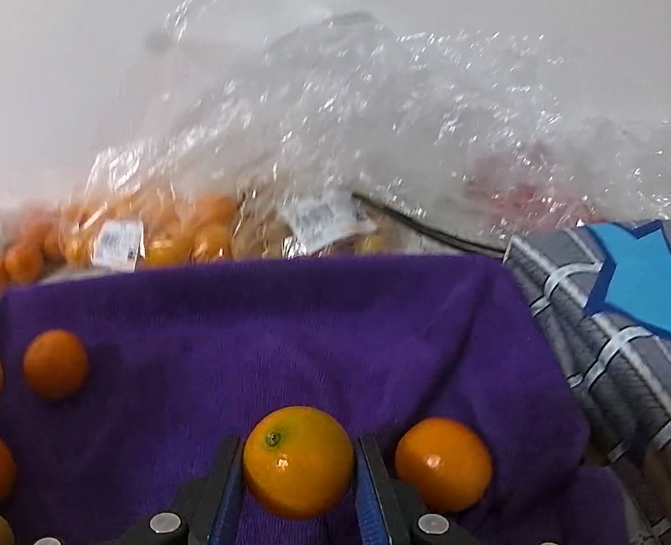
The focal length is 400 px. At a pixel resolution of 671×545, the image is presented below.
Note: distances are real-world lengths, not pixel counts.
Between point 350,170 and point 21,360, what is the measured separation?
25.8 cm

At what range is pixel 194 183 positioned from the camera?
29.1 centimetres

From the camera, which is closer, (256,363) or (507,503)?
(507,503)

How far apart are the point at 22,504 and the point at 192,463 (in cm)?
9.4

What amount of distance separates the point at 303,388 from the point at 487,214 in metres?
0.172

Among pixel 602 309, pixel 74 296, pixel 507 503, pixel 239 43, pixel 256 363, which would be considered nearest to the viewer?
pixel 507 503

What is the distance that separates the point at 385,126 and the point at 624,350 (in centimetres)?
22.6

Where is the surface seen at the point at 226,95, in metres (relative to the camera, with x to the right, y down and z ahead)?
(-0.086, -0.151, 0.301)

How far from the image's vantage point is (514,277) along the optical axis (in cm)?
19.1

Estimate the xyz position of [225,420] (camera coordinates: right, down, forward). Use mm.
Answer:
(-49, 65, 163)

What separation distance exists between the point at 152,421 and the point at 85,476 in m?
0.043

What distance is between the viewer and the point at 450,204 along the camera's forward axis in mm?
259

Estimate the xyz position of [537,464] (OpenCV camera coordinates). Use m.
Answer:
(0.075, 0.065, 0.118)

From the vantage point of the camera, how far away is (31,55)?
10.78 inches

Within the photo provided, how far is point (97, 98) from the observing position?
308 millimetres

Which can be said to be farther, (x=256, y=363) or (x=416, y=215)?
(x=416, y=215)

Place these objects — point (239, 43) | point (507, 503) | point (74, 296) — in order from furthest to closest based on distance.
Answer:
point (239, 43) > point (74, 296) > point (507, 503)

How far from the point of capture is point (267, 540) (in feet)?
0.380

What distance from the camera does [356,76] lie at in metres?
0.287

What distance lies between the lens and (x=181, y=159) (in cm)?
30.1

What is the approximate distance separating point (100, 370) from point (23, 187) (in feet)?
1.031

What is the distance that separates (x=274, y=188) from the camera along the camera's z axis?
276 millimetres
